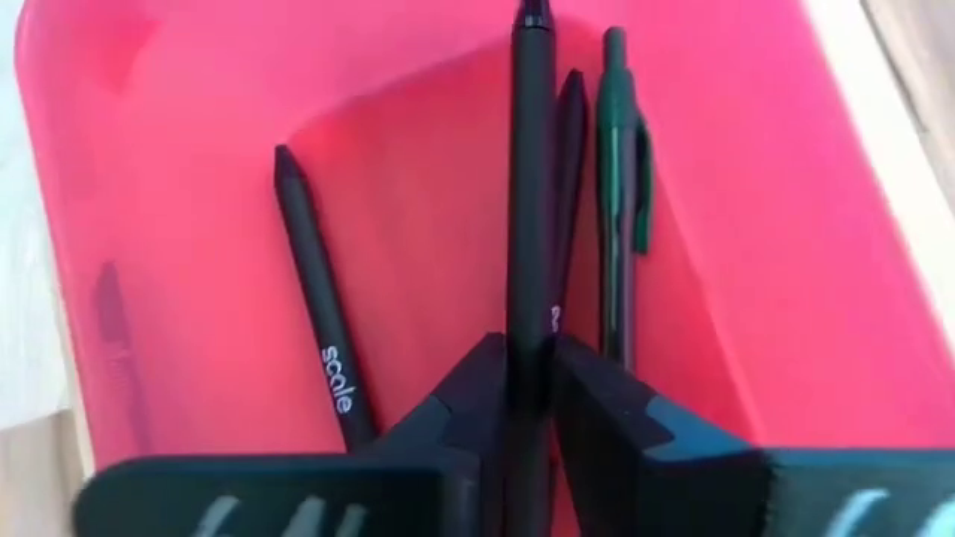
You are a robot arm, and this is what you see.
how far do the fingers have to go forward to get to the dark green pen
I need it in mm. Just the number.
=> 26
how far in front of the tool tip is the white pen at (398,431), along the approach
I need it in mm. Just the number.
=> Not in this picture
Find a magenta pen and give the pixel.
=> No magenta pen in this image
